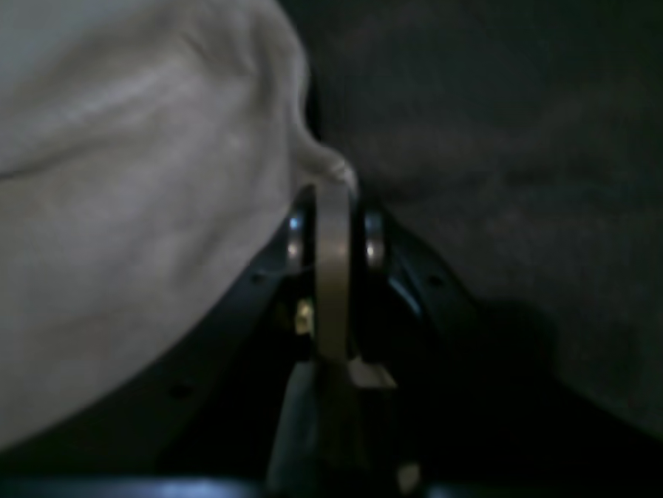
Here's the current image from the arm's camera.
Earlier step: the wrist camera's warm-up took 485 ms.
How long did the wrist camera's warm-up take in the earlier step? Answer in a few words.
485 ms

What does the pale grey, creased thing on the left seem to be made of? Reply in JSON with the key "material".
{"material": "fabric"}

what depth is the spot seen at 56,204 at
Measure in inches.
That's 5.9 inches.

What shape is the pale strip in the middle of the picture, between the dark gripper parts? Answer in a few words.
A narrow upright rectangle

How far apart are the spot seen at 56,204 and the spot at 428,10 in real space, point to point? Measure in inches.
Estimated: 5.7 inches.

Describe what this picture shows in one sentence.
A blurry, dim close-up shows dark gripper parts at the edge of a pale grey, creased material, with a dark surface beside it.

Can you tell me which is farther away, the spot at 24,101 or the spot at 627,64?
The spot at 24,101 is further away.

